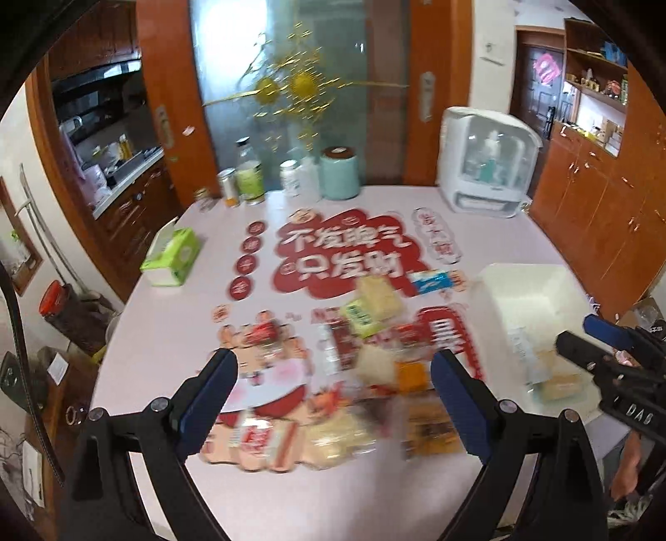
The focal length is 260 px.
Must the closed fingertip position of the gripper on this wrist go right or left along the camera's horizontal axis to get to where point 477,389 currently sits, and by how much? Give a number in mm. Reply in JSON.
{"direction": "right", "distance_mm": 53}

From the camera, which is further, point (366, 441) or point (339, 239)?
point (339, 239)

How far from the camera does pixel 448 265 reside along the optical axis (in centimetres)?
50.0

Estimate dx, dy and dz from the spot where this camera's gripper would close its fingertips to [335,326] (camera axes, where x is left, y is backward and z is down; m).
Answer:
(-0.007, -0.271, 0.035)

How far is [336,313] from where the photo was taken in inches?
17.06

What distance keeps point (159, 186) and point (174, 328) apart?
1.548 meters

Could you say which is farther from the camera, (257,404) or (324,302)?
(324,302)

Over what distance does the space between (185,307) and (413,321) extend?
433mm

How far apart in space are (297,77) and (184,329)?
2.201ft

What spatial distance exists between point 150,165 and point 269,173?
1.248 meters

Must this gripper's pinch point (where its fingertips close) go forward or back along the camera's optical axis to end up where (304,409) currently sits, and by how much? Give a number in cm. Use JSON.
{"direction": "forward", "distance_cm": 19.3}

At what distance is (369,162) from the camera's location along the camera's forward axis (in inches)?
29.18

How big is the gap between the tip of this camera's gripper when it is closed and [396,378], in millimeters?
239

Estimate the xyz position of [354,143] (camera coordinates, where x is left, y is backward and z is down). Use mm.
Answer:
(-71, -694, -421)

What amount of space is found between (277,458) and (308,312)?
0.805 feet

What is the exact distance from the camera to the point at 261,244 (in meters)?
0.569

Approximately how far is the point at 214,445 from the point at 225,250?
422mm

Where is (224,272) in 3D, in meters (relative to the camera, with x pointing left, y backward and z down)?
(0.228, -0.513, -0.021)

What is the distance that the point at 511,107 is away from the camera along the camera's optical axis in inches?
77.65

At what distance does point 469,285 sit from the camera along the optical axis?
46.0 cm

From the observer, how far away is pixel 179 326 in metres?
0.420

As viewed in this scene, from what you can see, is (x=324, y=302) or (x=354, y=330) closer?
(x=354, y=330)

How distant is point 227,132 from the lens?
0.623 meters

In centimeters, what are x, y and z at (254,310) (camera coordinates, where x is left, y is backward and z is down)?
(13.8, -44.4, 5.0)

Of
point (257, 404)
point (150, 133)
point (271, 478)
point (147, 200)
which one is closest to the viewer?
point (271, 478)

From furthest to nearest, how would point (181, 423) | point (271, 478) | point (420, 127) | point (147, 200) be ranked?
point (147, 200) > point (420, 127) > point (271, 478) > point (181, 423)

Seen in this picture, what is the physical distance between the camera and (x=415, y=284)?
460mm
